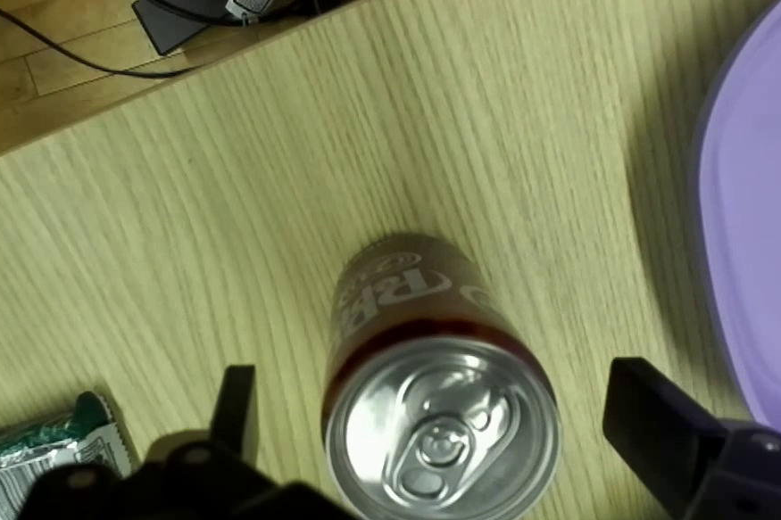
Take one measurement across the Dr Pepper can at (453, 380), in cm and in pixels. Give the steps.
Real size ≈ 5.0 cm
Opposite edges: (325, 393), (542, 371)
Size in the image = sqrt((542 - 325)^2 + (393 - 371)^2) = 218 px
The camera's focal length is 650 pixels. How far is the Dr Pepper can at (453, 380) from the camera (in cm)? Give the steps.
Distance = focal length * real size / size in the image = 650 * 5.0 / 218 = 14.9 cm
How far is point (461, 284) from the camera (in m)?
0.18
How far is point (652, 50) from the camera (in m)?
0.21
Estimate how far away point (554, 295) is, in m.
0.24
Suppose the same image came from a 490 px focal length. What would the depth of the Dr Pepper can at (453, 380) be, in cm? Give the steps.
Distance = focal length * real size / size in the image = 490 * 5.0 / 218 = 11.2 cm
